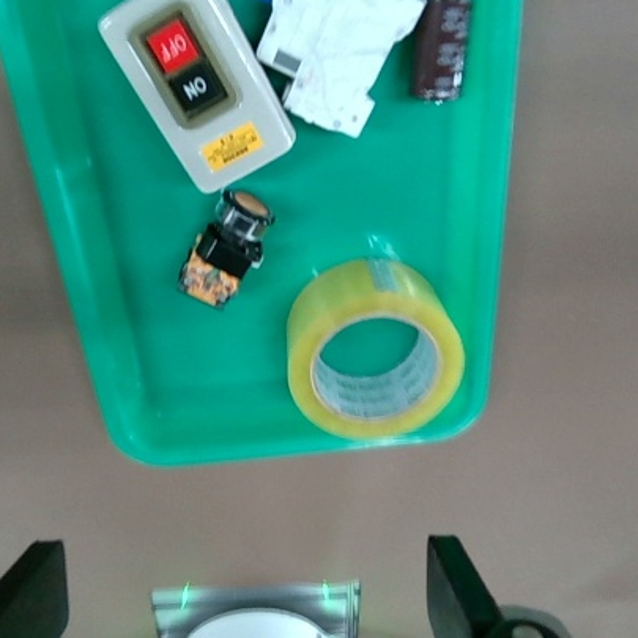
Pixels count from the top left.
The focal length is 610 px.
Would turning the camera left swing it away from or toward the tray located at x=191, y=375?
Toward.
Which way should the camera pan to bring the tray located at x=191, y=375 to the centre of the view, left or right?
Left.
